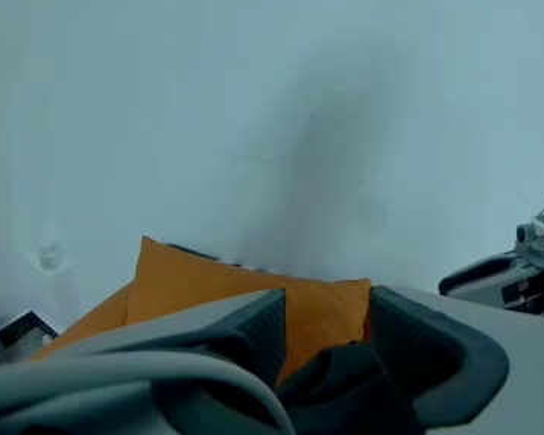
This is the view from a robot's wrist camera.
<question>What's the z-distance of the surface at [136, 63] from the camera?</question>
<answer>~20.6 in</answer>
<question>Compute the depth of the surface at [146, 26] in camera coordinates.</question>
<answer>~19.3 in</answer>
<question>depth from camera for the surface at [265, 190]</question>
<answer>~22.1 in</answer>
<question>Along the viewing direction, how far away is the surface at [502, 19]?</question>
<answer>~11.6 in</answer>
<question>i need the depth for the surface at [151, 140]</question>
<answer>~22.7 in</answer>
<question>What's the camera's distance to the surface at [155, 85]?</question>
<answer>~21.0 in</answer>
